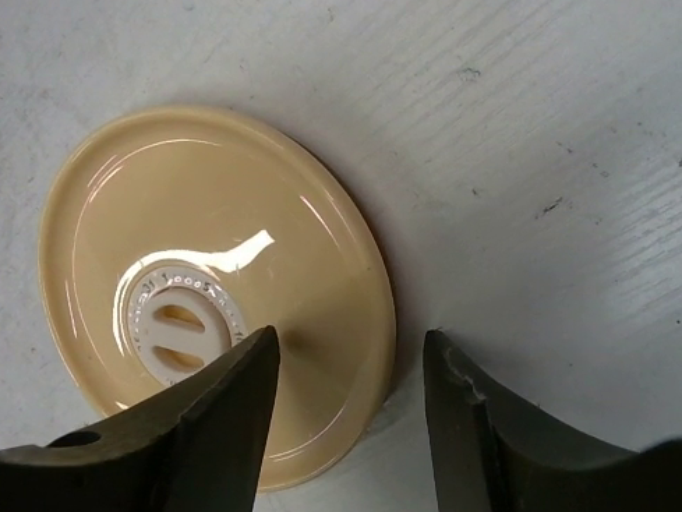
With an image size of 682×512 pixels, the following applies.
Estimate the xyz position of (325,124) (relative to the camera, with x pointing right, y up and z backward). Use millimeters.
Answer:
(-4, 34, -145)

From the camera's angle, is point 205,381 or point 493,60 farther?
point 493,60

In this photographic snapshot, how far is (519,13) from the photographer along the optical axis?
0.12 metres

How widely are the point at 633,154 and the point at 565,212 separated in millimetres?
19

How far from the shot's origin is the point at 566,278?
0.13 meters

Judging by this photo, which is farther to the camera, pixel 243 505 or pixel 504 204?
pixel 504 204

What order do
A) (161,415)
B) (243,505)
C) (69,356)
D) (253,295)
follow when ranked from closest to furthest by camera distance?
(161,415), (243,505), (253,295), (69,356)

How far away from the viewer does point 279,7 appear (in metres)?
0.14

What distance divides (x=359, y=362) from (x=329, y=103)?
69mm

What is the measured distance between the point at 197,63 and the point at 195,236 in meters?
0.05

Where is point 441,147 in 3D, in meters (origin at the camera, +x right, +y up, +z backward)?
(0.025, 0.027, -0.135)

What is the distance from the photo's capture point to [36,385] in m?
0.21

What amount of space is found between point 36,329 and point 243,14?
0.14 meters

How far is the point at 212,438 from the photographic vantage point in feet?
0.30

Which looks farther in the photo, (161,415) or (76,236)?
(76,236)

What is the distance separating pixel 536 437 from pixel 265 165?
96 mm

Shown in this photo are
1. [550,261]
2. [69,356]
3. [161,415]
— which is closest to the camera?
[161,415]

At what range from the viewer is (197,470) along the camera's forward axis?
8.3 cm

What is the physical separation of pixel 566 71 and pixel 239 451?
0.11 m

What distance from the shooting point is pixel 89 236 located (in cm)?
16.9

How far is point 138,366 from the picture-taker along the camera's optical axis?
0.18 m

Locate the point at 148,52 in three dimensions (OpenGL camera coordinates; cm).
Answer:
(-5.4, 5.7, -15.9)

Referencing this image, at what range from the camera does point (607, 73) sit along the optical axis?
11.8cm
